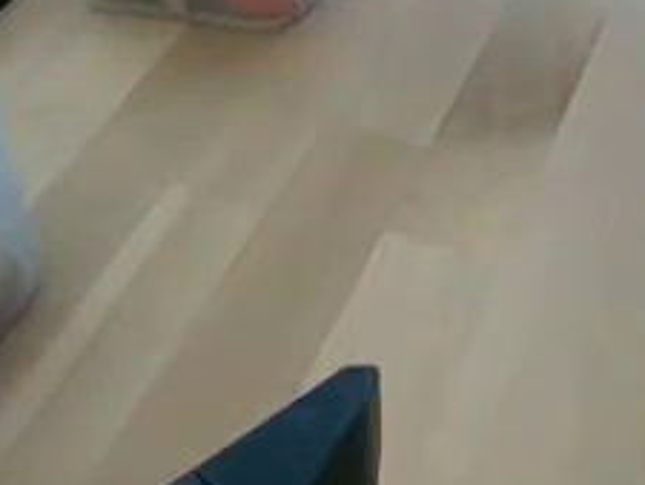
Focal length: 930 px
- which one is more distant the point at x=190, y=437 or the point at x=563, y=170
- The point at x=563, y=170.
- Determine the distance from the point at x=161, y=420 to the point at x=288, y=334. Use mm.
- 52 mm.
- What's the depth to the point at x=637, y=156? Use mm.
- 368 mm.
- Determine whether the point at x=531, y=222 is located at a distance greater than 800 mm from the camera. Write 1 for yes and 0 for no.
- 0
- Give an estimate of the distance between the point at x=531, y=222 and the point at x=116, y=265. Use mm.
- 162 mm.
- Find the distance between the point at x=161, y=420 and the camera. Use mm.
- 321 mm.
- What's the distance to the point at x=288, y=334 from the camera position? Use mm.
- 337 mm.
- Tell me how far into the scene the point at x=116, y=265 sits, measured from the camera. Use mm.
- 369 mm.
